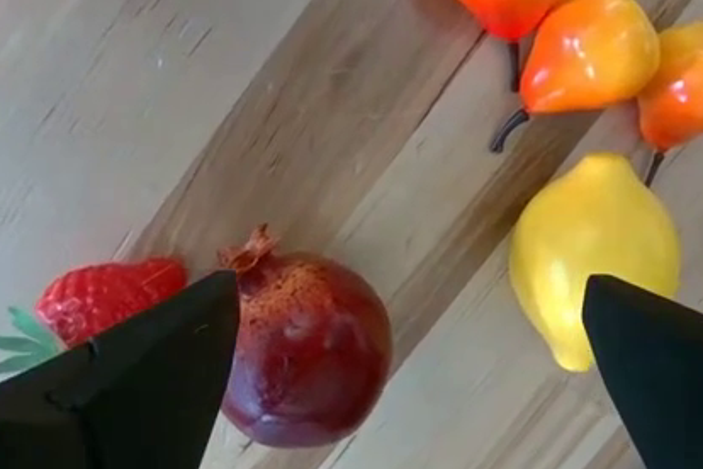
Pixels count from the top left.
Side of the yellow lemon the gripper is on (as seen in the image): left
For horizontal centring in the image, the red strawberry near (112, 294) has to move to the right.
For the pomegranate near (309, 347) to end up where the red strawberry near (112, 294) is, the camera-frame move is 5 centimeters to the left, 1 centimeter up and 1 centimeter forward.
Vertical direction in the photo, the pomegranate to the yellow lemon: up.
